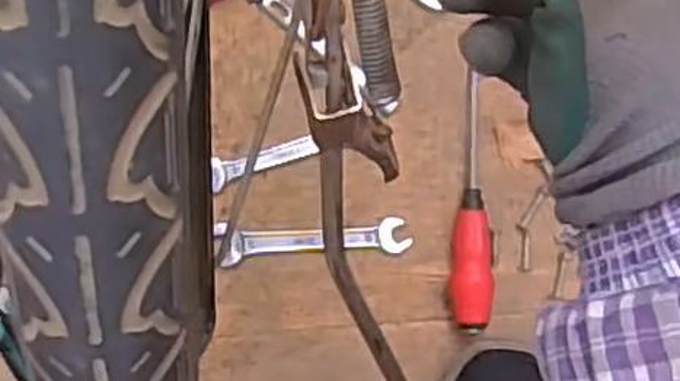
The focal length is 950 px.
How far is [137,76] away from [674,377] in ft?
0.633

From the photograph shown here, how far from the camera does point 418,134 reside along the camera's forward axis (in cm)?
77.3

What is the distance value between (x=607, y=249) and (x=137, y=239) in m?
0.190

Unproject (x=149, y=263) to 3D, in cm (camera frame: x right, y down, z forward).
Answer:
(-3.7, 1.4, 18.2)

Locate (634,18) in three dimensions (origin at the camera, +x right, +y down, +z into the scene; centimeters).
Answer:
(8.9, -5.2, 29.5)

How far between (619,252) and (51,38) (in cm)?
21.8

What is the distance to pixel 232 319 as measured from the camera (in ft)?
2.452

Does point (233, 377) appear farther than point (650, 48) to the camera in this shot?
Yes

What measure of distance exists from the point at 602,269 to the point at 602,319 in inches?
1.18

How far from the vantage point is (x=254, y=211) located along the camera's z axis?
751 millimetres

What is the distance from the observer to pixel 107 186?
0.545 feet

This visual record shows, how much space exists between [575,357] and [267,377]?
0.484 metres

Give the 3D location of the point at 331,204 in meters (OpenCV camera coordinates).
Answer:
(-0.004, 0.006, 0.420)

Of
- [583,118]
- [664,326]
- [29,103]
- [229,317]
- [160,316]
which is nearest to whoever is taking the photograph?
[29,103]

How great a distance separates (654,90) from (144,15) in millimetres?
189

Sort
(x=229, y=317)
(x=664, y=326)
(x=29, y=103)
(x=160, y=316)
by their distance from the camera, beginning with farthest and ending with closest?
(x=229, y=317), (x=664, y=326), (x=160, y=316), (x=29, y=103)

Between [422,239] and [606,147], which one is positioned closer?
[606,147]

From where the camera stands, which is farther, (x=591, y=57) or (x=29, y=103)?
(x=591, y=57)

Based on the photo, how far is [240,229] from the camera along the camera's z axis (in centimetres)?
75.0

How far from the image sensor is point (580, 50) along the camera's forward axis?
30.5 centimetres

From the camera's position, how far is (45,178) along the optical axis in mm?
163

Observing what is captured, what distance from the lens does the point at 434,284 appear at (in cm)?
77.4

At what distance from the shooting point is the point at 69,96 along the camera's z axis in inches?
6.11
